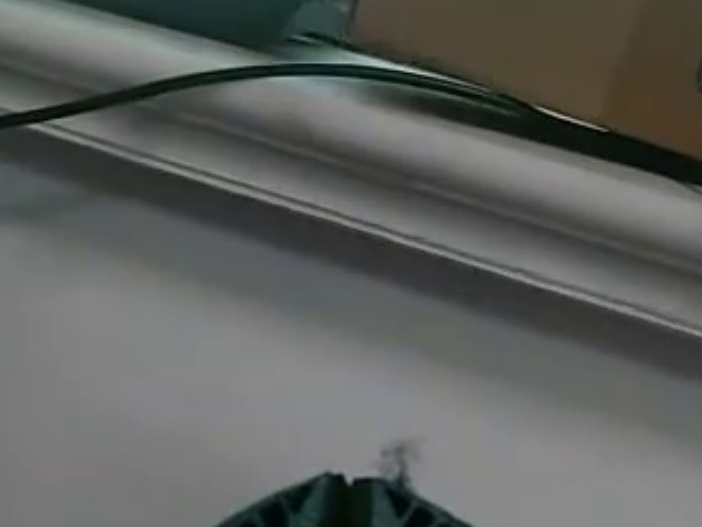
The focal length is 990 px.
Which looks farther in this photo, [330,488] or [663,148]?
[663,148]

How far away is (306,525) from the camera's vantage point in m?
0.117

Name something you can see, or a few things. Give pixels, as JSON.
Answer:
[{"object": "black cable", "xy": [152, 91]}]

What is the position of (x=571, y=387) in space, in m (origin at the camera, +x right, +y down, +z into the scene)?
(0.060, 0.033, 0.264)

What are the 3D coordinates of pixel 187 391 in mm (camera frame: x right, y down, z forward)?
(-47, 37, 290)

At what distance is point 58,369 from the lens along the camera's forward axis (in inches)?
11.84

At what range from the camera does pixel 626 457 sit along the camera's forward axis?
0.871 ft

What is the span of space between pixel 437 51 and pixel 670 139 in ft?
0.194

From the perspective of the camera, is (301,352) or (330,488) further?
(301,352)

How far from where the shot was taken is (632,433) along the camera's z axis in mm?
264

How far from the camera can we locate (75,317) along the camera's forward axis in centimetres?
29.3

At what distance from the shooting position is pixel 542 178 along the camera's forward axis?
0.756ft

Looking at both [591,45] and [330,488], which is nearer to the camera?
[330,488]

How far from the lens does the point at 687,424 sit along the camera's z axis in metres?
0.260

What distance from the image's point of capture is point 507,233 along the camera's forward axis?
241 millimetres

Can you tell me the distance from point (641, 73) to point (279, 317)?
0.114m

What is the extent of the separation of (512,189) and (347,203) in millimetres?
42
